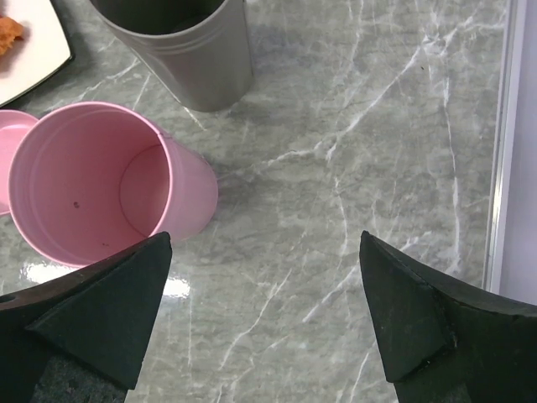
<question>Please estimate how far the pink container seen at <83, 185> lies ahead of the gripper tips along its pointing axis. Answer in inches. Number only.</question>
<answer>4.1</answer>
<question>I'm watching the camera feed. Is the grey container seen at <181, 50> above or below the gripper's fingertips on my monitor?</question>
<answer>above</answer>
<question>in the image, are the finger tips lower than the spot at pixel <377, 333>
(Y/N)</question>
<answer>N</answer>
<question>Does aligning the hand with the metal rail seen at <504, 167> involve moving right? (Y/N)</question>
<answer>Y</answer>
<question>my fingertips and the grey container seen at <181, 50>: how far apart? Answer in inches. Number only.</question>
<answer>6.0</answer>
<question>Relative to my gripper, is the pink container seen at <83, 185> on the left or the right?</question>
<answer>left</answer>
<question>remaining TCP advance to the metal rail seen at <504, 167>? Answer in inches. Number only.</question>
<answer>7.1</answer>
